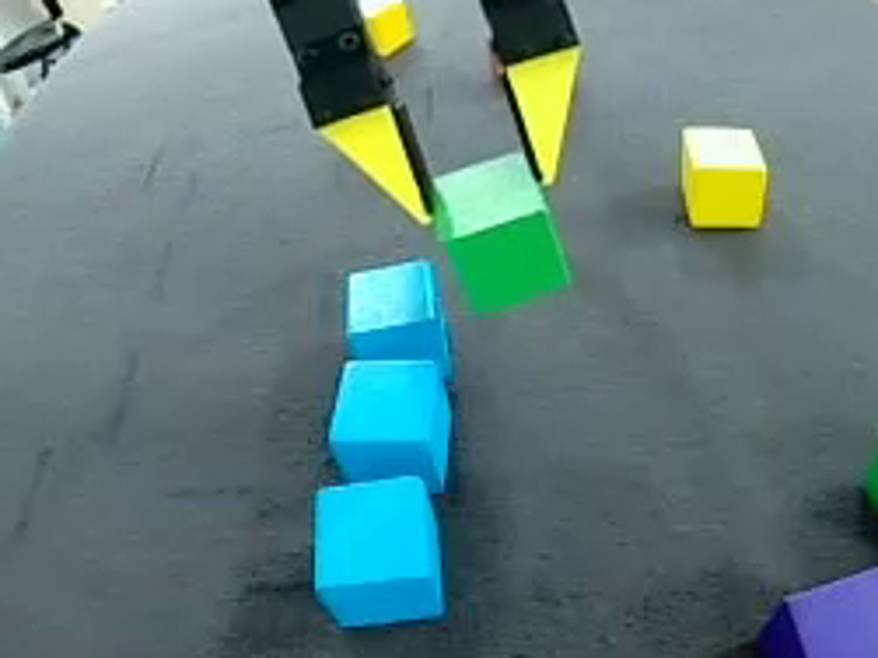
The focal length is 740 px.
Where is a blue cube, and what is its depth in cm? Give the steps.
Location: (376, 530)
Edge pixels: (316, 559), (438, 546)
Apparent size = √((438 - 316)² + (559 - 546)²) = 123 px
True size ≈ 3.2 cm
Depth = focal length × true size / apparent size = 740 × 3.2 / 123 = 19.3 cm
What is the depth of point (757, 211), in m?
0.263
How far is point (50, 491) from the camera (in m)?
0.262
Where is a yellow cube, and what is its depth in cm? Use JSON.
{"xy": [725, 173], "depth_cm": 25.2}
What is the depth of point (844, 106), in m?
0.313
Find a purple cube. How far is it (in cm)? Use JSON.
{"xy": [834, 645], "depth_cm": 14.6}
